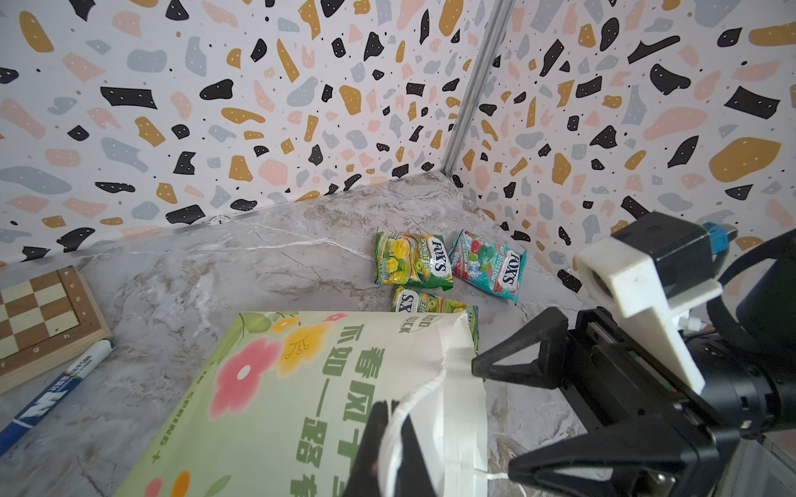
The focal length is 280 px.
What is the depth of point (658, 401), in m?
0.15
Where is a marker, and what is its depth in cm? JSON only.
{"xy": [103, 346], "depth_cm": 34.0}
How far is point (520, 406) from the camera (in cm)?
41.9
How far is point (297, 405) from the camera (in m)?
0.16
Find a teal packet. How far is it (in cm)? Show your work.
Pixel: (487, 264)
Opposite edges: (450, 253), (521, 276)
Apparent size = sqrt((521 - 450)^2 + (276 - 253)^2) = 75 px
Real size ≈ 14.5 cm
Depth = focal length * real size / apparent size = 280 * 14.5 / 75 = 54.1 cm
